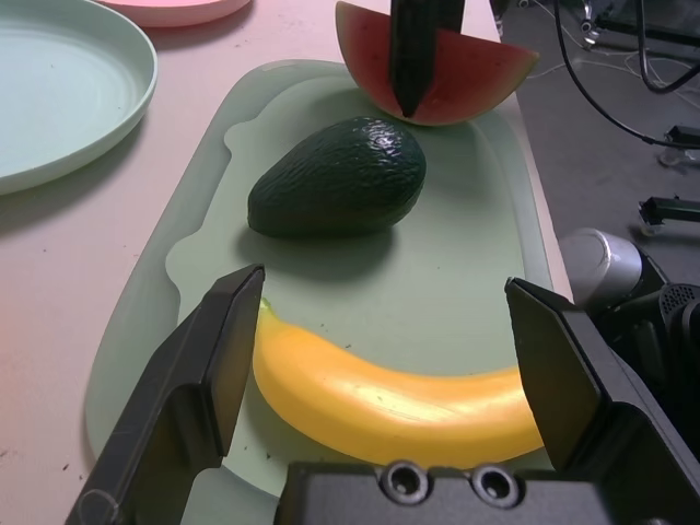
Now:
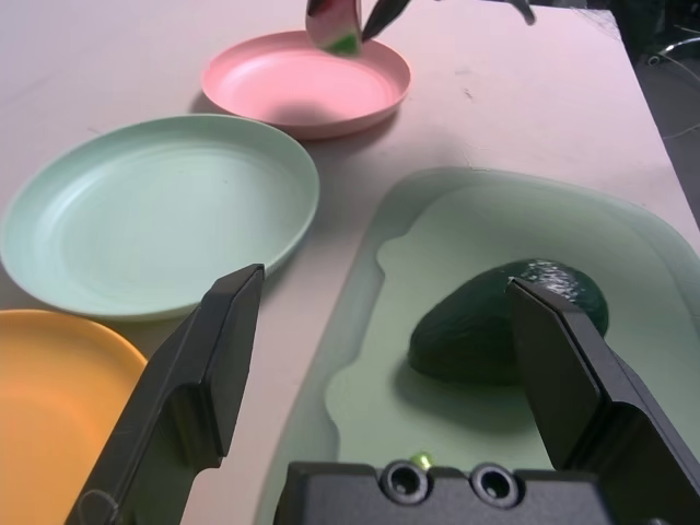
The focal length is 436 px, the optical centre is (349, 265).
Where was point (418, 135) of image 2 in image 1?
[273, 28]
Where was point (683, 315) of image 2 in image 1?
[499, 184]
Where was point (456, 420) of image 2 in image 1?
[297, 275]
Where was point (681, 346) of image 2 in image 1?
[495, 207]
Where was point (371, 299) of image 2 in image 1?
[217, 176]
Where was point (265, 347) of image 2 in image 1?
[100, 223]
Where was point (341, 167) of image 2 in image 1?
[189, 55]
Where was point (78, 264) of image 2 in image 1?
out of view
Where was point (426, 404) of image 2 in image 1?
[268, 263]
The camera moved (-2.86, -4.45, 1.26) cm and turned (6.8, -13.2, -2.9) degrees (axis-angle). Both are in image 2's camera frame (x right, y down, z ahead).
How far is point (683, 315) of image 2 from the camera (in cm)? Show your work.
Match in image 1: (499, 184)
Lens distortion: small
Without the rotation = (499, 184) rotated by (-6.8, 13.2, 2.9) degrees = (623, 242)
Disparity in y = 242 - 315 = -73 px
Pixels from centre = 242 - 265 = -23 px
Depth = (focal length × move down - pixels from centre × move ahead) / disparity = (436 × (-4.45) - (-23) × 1.26) / (-73) = (-1940.2 - (-28.98)) / (-73) = -1911.22 / (-73) = 26.2 cm
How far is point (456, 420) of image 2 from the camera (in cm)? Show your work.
Match in image 1: (297, 275)
Lens distortion: small
Without the rotation = (297, 275) rotated by (-6.8, 13.2, 2.9) degrees = (396, 327)
Disparity in y = 327 - 420 = -93 px
Pixels from centre = 327 - 265 = 62 px
Depth = (focal length × move down - pixels from centre × move ahead) / disparity = (436 × (-4.45) - 62 × 1.26) / (-93) = (-1940.2 - 78.12) / (-93) = -2018.32 / (-93) = 21.7 cm
